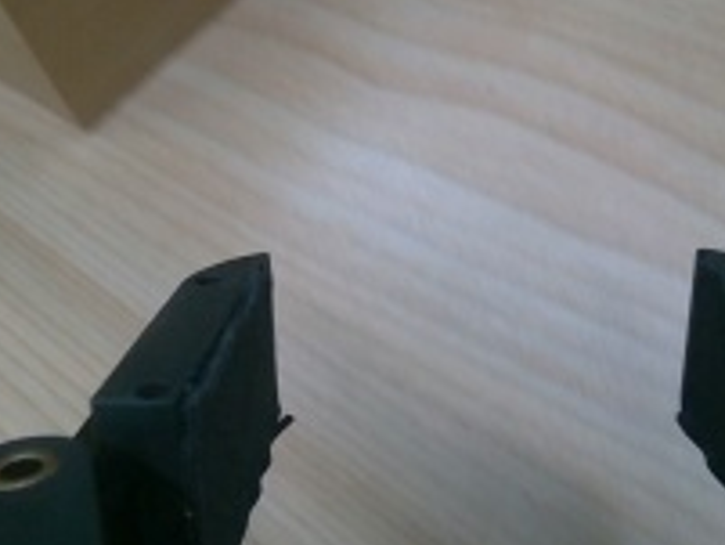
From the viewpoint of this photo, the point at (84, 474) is 6.6 cm away.
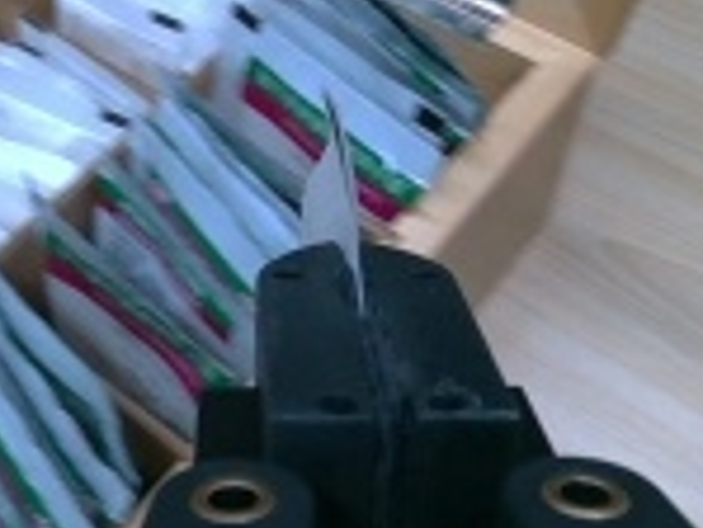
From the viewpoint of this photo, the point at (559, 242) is 33.2 cm away.
